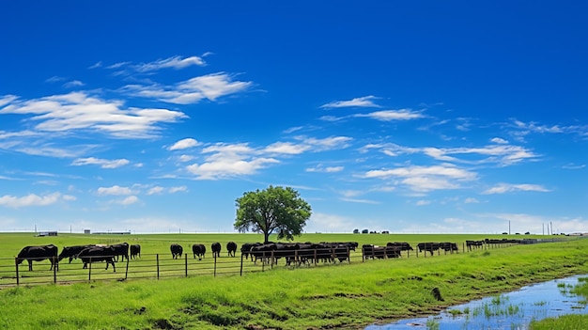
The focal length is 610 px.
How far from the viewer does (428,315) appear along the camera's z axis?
2538cm

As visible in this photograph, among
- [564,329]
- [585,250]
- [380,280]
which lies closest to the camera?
[564,329]

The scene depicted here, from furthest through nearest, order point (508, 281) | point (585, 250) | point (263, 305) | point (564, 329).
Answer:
point (585, 250) > point (508, 281) > point (263, 305) > point (564, 329)

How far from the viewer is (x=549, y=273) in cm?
4519

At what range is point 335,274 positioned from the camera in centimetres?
3272

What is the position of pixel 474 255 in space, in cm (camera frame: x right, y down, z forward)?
(1605, 800, 5409)

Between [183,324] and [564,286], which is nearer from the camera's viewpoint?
[183,324]

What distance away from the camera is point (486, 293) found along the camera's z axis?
32781 millimetres

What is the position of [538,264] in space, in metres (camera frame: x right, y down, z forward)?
(19.04, 7.75, 47.44)

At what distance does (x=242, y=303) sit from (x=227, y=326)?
6.07 ft

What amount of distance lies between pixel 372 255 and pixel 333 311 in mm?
26645

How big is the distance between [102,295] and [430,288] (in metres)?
16.4

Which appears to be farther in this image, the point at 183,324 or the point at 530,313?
the point at 530,313

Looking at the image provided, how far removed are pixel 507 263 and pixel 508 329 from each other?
1021 inches

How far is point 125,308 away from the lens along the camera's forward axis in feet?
65.9

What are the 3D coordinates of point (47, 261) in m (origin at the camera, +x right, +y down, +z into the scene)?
(-18.76, 7.36, 46.38)

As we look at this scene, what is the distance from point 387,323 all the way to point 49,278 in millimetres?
17704

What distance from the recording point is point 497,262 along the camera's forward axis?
44.2 m

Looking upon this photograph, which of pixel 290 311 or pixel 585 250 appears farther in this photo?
pixel 585 250

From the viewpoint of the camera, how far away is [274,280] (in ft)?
91.0

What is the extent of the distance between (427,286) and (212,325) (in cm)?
1420

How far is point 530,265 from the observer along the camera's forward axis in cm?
4600

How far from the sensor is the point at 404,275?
3225 cm
